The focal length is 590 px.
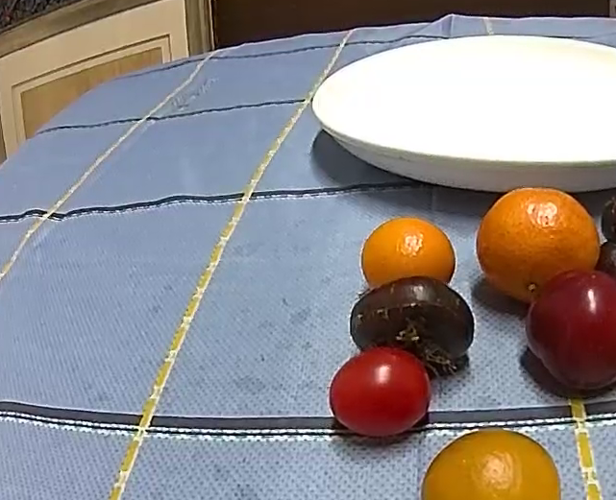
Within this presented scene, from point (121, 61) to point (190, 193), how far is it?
1.015m

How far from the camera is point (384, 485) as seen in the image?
0.169m

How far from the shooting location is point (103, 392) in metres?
0.233

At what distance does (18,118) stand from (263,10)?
638mm

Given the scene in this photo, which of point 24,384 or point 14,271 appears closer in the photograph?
point 24,384

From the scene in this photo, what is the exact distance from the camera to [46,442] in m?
0.216

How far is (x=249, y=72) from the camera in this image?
0.593 metres

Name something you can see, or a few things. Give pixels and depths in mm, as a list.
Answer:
- tablecloth [293, 320]: 245 mm

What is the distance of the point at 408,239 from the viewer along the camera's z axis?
0.223 m

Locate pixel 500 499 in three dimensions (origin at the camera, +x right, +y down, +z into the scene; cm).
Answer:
(4.4, 5.9, 12.5)

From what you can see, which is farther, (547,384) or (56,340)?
(56,340)

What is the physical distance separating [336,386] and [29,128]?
137.7cm

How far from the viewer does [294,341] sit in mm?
235

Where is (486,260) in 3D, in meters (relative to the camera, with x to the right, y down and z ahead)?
(0.066, 0.003, 0.213)

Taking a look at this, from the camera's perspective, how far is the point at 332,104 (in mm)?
378

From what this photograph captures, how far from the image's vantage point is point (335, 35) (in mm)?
661

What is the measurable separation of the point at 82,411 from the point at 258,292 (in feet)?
0.310

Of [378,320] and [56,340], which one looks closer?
[378,320]
